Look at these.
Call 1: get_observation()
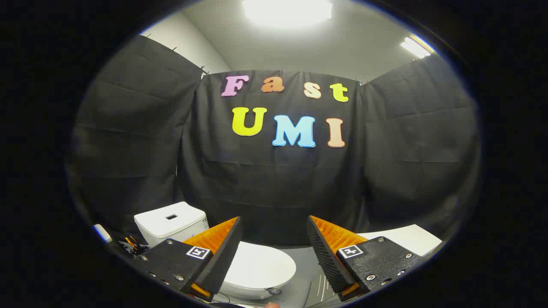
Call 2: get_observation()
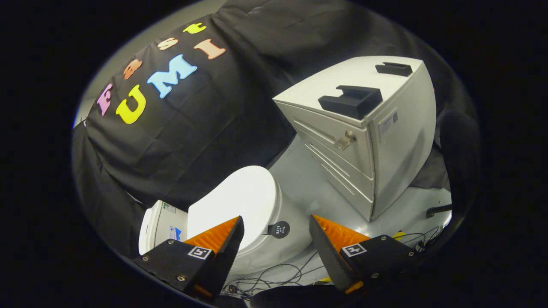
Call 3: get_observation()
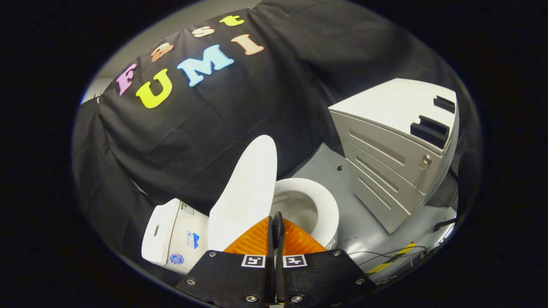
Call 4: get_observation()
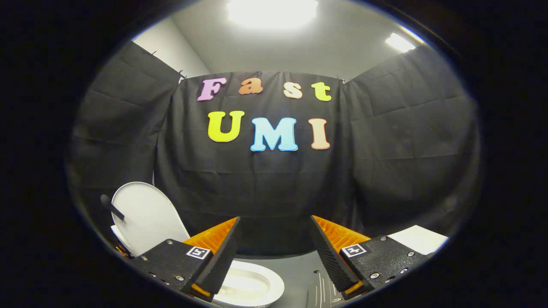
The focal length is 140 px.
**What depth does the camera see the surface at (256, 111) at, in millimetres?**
1127

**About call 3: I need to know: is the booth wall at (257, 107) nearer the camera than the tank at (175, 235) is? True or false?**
False.

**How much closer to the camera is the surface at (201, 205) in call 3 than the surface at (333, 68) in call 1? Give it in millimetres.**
1005

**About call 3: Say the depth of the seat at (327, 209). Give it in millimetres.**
293

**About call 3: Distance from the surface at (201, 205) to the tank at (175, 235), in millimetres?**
870

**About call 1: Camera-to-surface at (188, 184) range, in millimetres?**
1113

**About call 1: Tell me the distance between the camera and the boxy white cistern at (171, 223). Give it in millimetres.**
391

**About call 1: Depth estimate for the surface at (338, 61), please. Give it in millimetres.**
1807

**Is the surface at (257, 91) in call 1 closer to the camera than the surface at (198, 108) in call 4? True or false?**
False.

